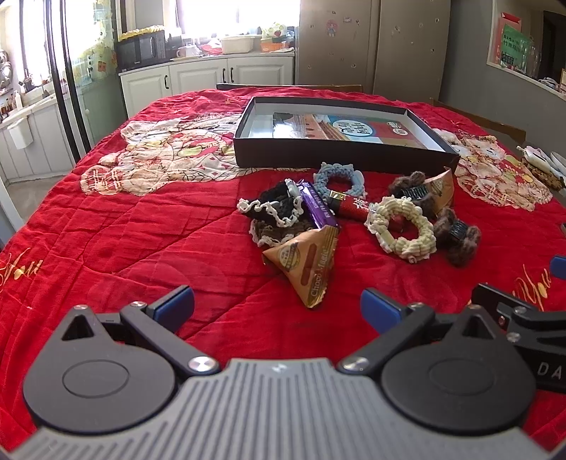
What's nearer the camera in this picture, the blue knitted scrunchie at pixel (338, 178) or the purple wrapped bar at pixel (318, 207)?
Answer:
The purple wrapped bar
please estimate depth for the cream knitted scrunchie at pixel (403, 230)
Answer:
9.6 in
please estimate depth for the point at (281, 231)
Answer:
8.9 in
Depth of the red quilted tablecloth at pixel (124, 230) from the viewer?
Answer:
9.6 in
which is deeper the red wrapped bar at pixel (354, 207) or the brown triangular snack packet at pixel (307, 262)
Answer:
The red wrapped bar
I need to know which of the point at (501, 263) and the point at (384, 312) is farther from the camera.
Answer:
The point at (501, 263)
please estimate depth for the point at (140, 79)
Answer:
62.2 in
